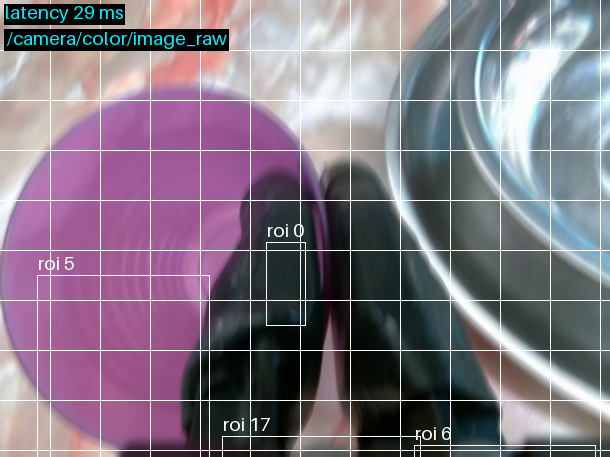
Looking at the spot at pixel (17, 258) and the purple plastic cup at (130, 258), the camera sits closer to the spot at pixel (17, 258).
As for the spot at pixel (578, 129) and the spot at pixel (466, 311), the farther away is the spot at pixel (578, 129).
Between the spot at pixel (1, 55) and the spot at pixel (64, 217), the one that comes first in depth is the spot at pixel (64, 217).
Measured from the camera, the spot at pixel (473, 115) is 12.7 cm away.
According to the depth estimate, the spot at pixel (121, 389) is 11.0 cm from the camera.
